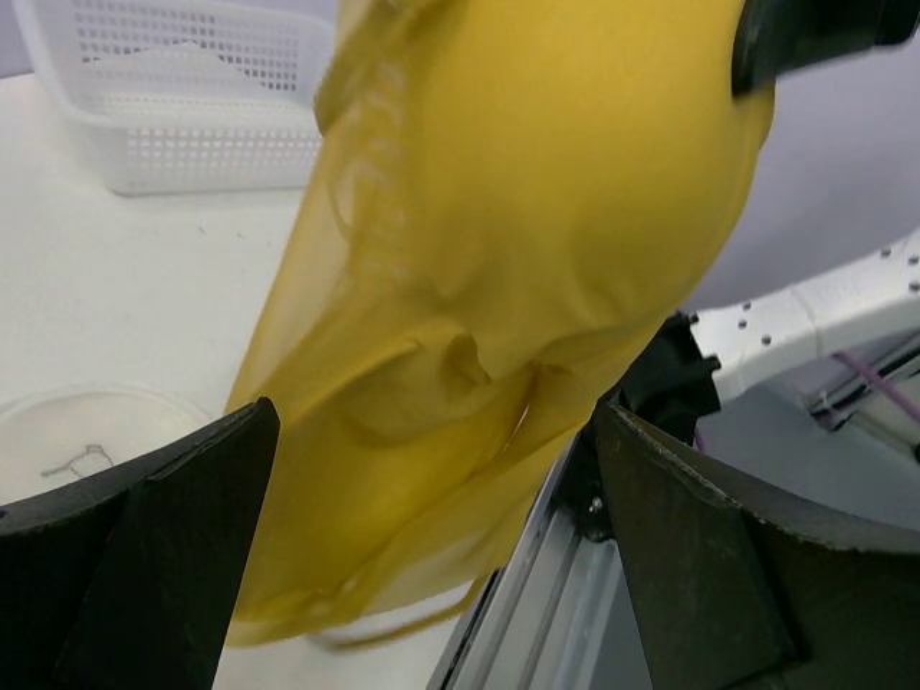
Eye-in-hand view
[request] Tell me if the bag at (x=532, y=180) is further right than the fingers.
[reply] Yes
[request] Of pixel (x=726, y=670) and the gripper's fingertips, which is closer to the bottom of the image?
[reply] Pixel (x=726, y=670)
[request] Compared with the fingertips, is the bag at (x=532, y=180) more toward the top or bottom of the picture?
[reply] Top
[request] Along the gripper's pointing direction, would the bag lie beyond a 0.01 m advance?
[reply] Yes
